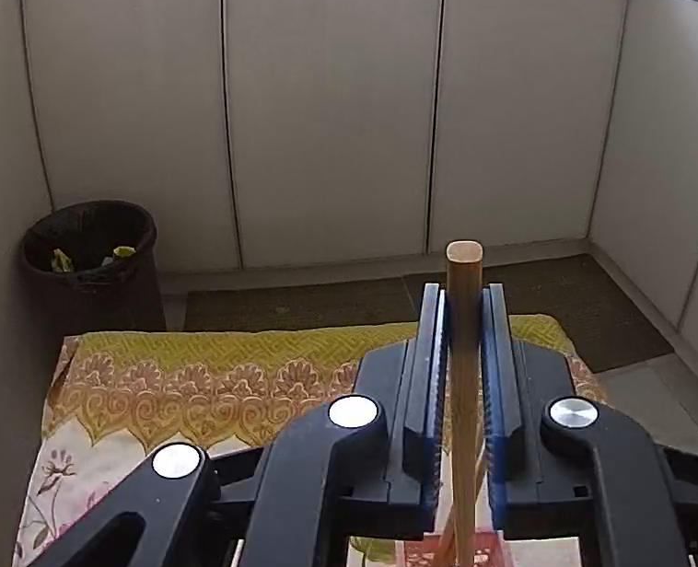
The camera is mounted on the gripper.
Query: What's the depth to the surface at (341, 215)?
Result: 116.9 cm
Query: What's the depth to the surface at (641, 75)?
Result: 96.8 cm
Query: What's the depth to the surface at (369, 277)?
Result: 129.2 cm
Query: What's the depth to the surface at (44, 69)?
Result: 91.3 cm
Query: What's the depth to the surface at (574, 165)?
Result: 117.6 cm
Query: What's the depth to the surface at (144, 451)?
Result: 54.3 cm
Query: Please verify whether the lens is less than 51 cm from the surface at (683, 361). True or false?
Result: False
